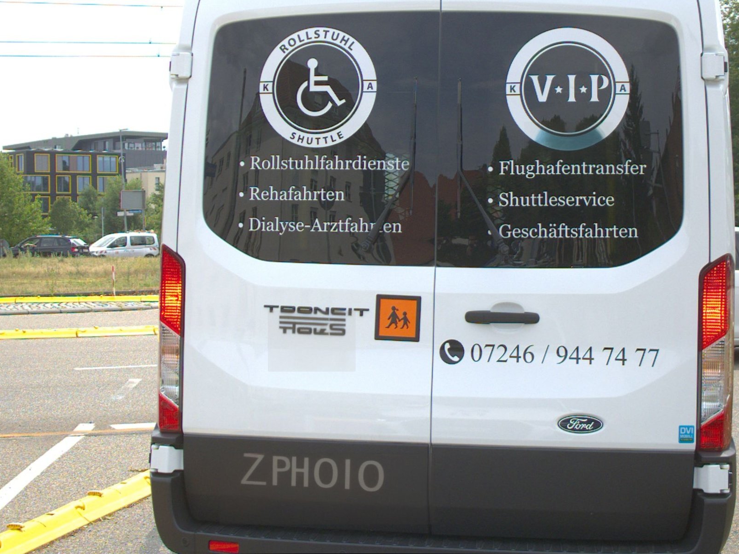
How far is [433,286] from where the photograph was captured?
5097 millimetres

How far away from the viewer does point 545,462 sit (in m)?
4.99

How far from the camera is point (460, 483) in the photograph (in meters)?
5.04

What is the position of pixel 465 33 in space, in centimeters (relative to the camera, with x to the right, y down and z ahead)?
(31, -77, 507)

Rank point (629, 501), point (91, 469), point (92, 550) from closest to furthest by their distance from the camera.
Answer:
point (629, 501) < point (92, 550) < point (91, 469)

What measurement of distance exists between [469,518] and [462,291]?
0.72m

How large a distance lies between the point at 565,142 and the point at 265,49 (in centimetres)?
106

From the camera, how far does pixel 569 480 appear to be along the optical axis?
5010mm

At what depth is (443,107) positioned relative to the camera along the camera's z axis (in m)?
5.20

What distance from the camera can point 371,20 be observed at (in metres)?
5.19

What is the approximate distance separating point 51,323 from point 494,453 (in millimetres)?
17617

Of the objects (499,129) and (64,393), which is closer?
(499,129)

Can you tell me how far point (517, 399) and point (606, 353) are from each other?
0.31 metres

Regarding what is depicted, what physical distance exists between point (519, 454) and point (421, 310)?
1.82ft

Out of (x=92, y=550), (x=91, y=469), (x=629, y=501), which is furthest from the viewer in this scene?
(x=91, y=469)

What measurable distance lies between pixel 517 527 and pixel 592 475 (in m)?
0.29

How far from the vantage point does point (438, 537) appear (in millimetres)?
5092

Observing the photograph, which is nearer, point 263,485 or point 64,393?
point 263,485

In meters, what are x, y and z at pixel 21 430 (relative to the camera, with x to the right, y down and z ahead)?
(-2.57, 1.13, 11.67)

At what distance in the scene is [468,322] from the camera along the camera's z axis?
16.7 feet

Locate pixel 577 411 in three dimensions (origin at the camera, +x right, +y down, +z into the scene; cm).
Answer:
(66, 42, 503)

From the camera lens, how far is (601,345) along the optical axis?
503 cm

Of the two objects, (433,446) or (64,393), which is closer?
(433,446)
